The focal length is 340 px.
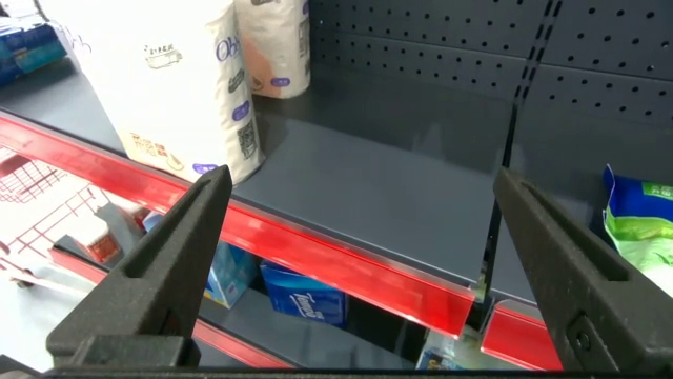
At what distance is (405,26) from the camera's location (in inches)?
17.92

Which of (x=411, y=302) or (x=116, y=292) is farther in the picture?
(x=411, y=302)

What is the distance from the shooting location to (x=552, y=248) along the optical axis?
0.09m

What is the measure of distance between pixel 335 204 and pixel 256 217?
7.7 cm

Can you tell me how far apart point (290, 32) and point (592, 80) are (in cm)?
36.9

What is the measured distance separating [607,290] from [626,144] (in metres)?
0.42

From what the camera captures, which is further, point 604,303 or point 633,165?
point 633,165

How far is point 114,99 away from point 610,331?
381 millimetres

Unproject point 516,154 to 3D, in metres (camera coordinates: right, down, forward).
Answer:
(0.197, -0.037, 0.372)

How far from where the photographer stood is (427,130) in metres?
0.41

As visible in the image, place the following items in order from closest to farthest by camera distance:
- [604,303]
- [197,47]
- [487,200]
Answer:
[604,303], [197,47], [487,200]

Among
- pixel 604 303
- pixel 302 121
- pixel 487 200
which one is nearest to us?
pixel 604 303

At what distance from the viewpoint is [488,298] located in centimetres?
26.0

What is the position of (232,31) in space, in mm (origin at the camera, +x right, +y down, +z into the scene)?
(-78, -119, 258)

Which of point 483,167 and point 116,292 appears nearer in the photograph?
point 116,292

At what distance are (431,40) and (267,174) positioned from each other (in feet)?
0.94

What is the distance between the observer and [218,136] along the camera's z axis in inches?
11.90

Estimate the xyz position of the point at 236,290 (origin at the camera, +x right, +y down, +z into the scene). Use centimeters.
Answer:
(-19.2, 19.5, 65.8)

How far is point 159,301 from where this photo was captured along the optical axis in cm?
7.2

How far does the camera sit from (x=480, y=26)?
42.2 centimetres

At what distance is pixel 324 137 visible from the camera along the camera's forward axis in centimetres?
40.0

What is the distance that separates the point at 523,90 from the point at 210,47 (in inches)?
15.26

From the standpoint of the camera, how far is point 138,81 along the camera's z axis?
0.948 feet
